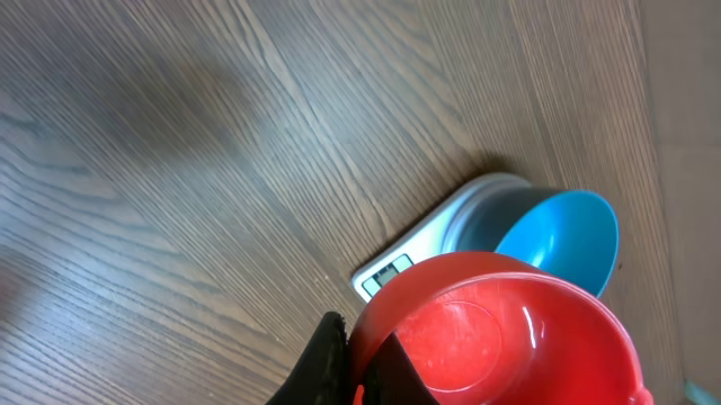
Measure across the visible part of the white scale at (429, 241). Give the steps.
True span ≈ 19.9 cm
Edge pixels: (361, 295), (512, 175)
Span in the image = √((512 - 361)² + (295 - 175)²) = 193 px
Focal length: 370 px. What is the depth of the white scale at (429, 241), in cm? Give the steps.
Depth = focal length × true span / span in the image = 370 × 19.9 / 193 = 38.2 cm
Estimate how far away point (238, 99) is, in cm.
28.0
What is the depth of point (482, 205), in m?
0.348
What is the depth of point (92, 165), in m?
0.258
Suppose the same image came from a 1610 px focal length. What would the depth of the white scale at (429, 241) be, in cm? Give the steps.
Depth = focal length × true span / span in the image = 1610 × 19.9 / 193 = 166.0 cm
